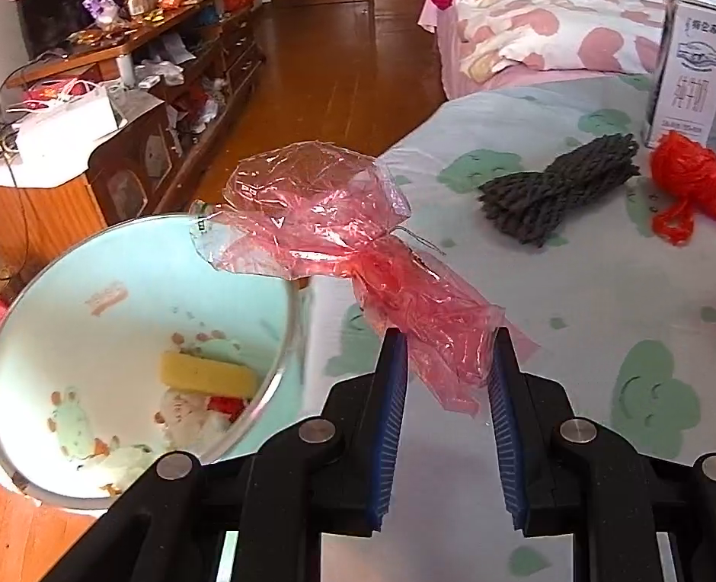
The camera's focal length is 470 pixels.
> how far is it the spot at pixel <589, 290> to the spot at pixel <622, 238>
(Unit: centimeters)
6 cm.
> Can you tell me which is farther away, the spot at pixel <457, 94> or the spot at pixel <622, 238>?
The spot at pixel <457, 94>.
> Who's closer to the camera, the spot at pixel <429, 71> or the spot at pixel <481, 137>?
The spot at pixel <481, 137>.
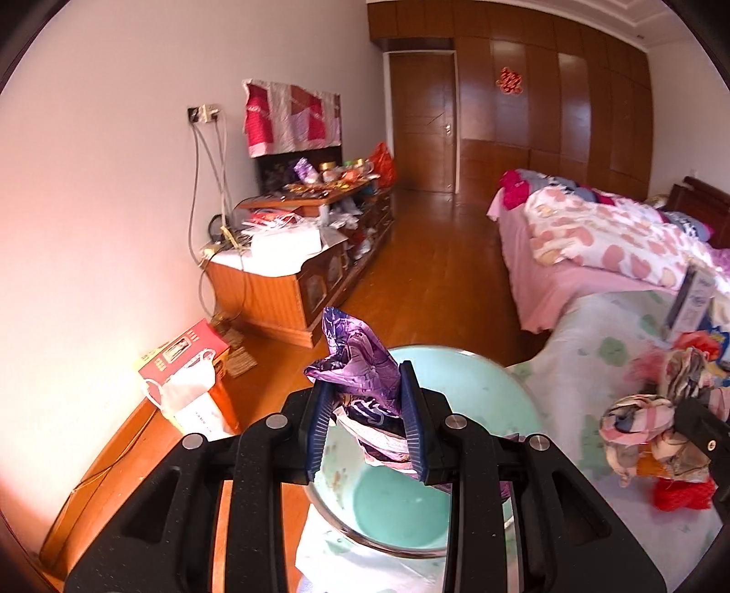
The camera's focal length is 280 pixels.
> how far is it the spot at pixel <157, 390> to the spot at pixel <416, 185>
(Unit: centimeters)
387 cm.
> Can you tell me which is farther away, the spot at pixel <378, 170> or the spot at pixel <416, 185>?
The spot at pixel <416, 185>.
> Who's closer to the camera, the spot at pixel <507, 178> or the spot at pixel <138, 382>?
The spot at pixel <138, 382>.
